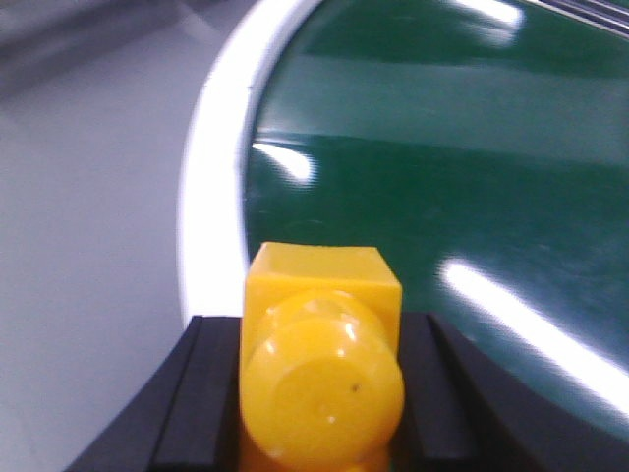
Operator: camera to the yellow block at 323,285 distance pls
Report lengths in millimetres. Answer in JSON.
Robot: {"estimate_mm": 97}
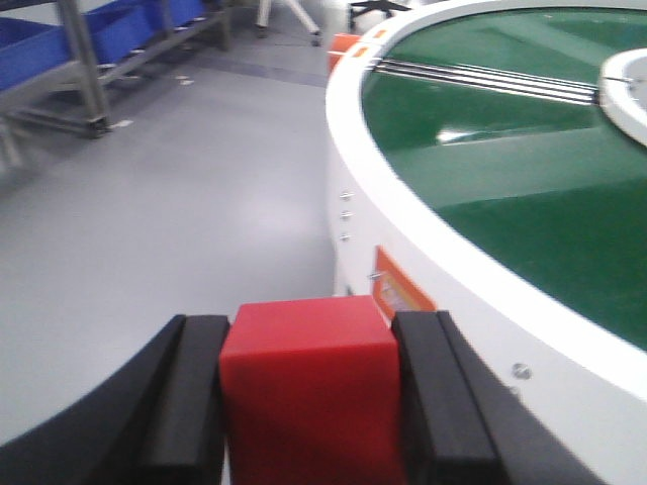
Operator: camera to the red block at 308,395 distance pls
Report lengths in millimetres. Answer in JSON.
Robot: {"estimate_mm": 100}
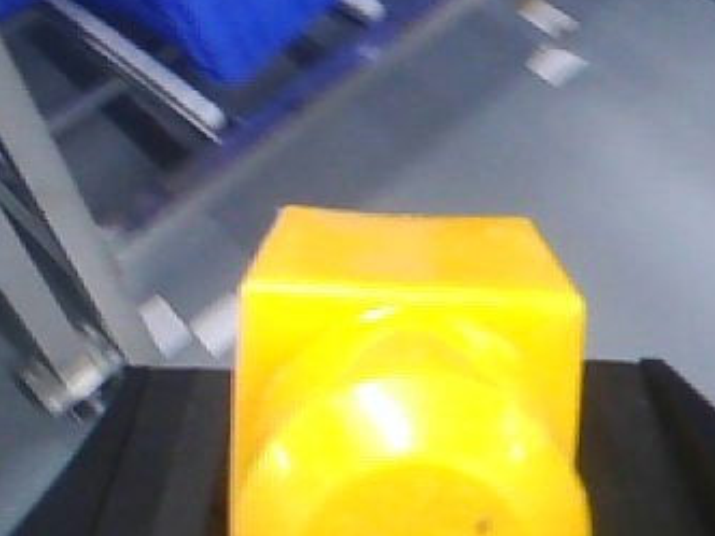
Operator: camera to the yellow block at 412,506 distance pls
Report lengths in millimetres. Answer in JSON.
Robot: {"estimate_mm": 82}
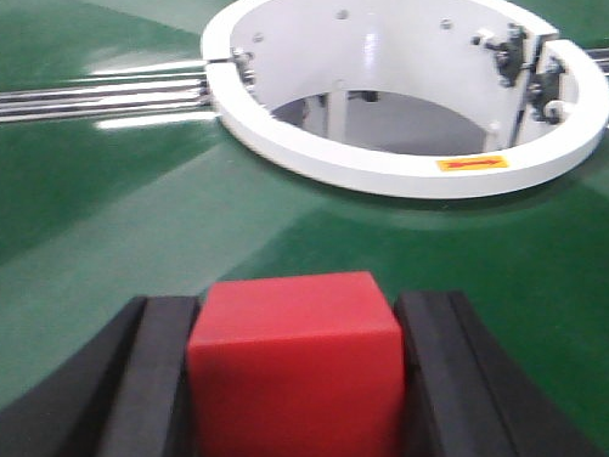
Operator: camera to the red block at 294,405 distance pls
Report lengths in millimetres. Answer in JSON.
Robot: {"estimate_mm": 106}
